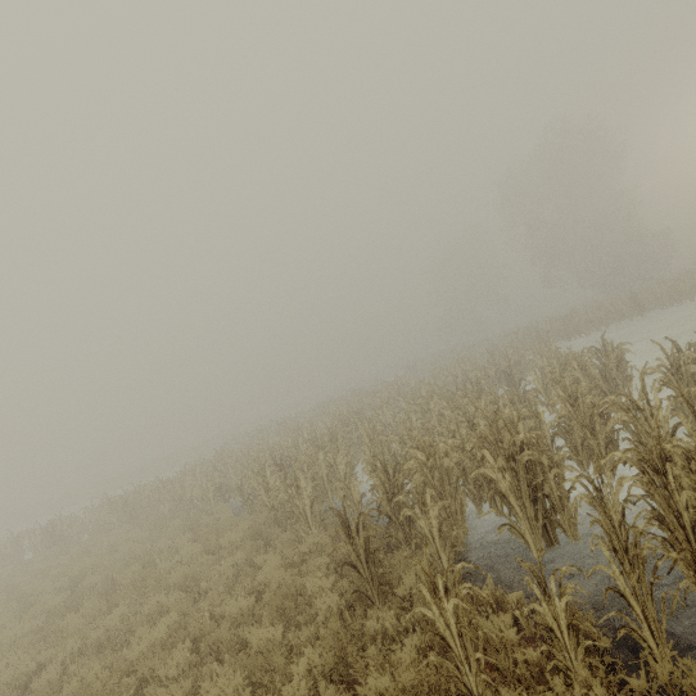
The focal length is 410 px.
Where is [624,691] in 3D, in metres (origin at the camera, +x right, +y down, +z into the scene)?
(2.33, 2.89, 3.60)

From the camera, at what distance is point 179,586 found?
9.49 metres

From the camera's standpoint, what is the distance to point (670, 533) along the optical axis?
4266 millimetres

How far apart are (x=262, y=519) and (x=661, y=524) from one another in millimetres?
9834

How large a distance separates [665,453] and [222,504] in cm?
1434

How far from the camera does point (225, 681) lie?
4.83 m

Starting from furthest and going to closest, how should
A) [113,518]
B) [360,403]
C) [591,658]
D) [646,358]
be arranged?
1. [360,403]
2. [113,518]
3. [646,358]
4. [591,658]

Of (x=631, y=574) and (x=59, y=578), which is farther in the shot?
(x=59, y=578)

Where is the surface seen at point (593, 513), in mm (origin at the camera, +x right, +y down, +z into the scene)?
(4047, 2711, 6938)

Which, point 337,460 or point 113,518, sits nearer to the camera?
point 337,460

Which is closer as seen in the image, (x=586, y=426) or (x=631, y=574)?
(x=631, y=574)

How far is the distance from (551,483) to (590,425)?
212cm

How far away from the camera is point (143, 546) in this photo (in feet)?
45.0

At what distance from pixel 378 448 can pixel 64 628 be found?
8.04m

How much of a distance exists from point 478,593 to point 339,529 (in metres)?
2.01

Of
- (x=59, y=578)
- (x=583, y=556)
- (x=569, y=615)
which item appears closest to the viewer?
(x=569, y=615)

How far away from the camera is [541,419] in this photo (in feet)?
28.2

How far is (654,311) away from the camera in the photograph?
2740cm
